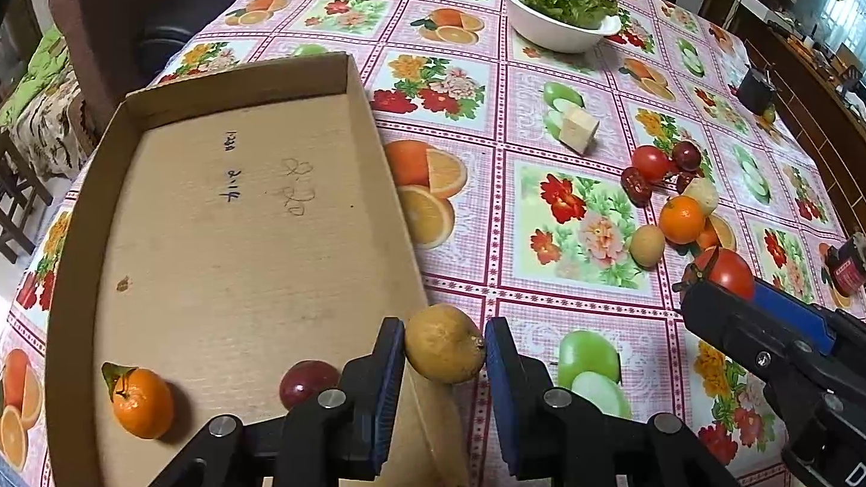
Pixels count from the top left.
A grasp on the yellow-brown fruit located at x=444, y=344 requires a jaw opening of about 24 millimeters.
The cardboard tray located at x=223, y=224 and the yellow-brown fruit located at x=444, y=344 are 167 millimeters apart.
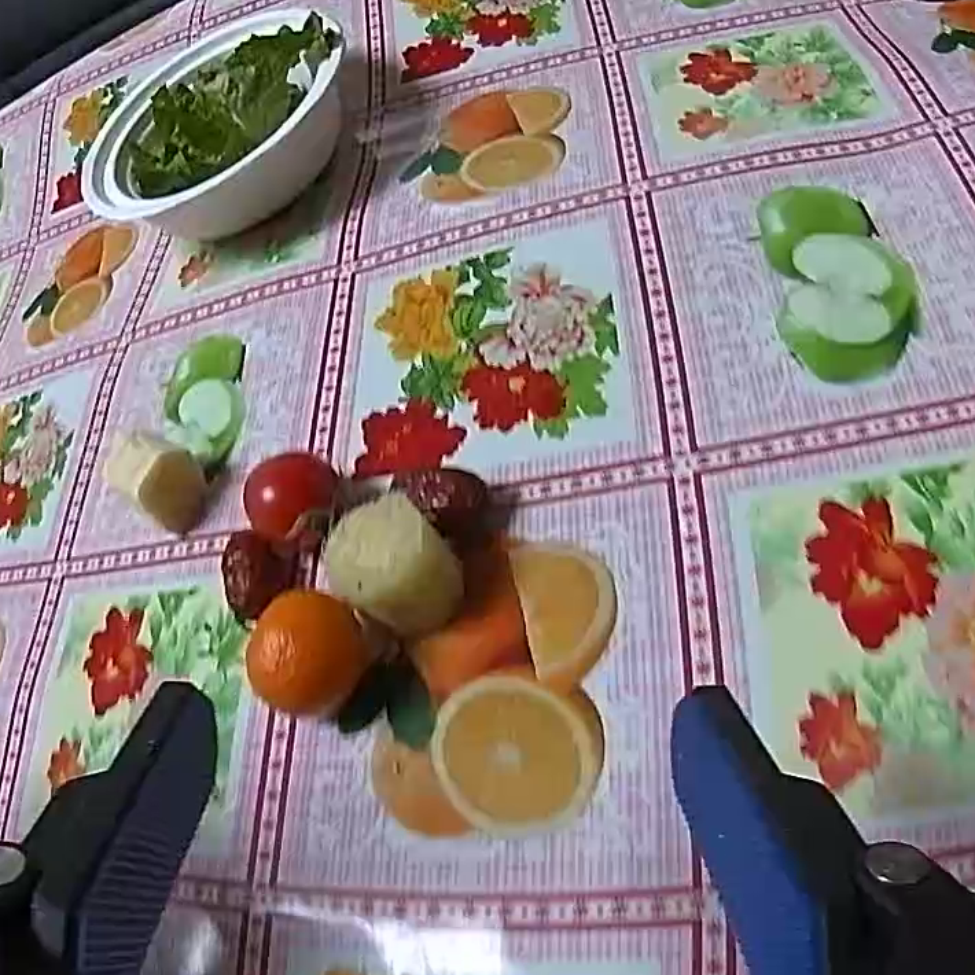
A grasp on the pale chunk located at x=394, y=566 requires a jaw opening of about 42 millimeters.
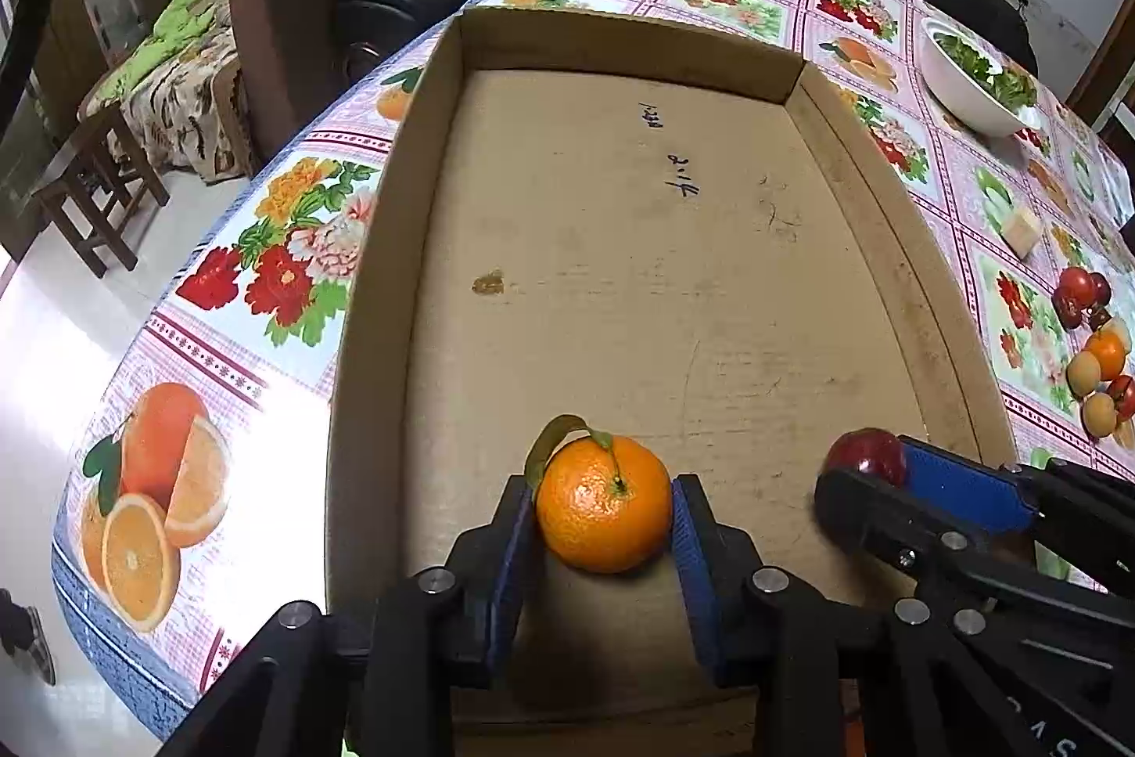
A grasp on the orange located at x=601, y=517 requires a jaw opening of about 37 millimeters.
